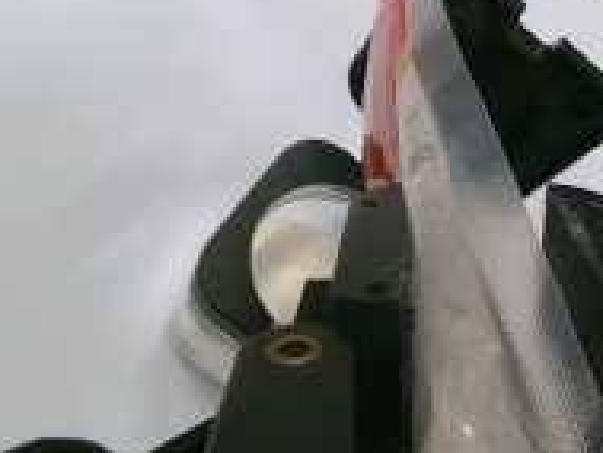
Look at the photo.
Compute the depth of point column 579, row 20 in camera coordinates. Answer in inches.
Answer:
16.1 in.
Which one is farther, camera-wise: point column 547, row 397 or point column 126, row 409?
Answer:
Point column 126, row 409.
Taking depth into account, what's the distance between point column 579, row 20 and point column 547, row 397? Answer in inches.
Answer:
15.5 in.
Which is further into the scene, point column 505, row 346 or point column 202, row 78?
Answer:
Point column 202, row 78.
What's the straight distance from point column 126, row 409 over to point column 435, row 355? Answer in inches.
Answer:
8.4 in.
